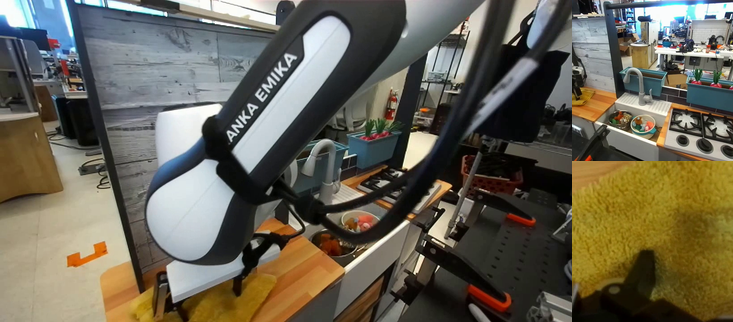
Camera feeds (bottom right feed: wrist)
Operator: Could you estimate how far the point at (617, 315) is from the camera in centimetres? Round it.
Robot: 11
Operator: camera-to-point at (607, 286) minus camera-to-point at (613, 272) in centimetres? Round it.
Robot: -4
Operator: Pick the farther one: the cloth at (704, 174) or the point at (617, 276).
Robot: point at (617, 276)
